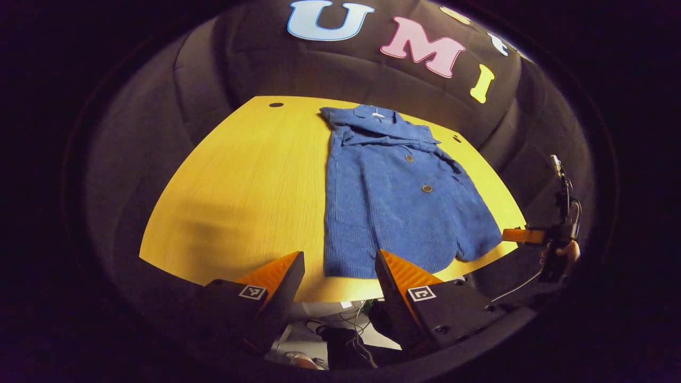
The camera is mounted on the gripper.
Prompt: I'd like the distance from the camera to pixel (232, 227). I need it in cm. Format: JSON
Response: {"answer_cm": 20.8}

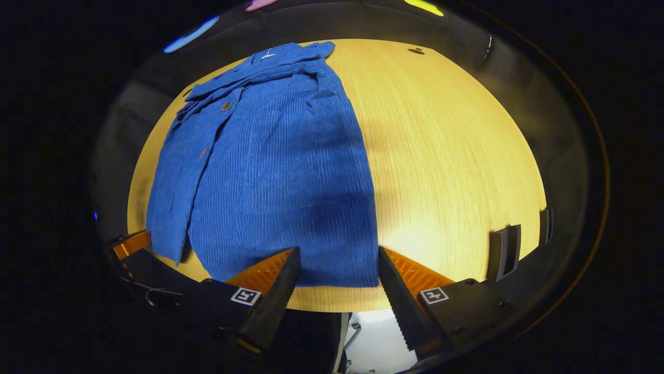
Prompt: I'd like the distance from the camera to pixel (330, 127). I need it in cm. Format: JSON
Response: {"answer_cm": 17.5}

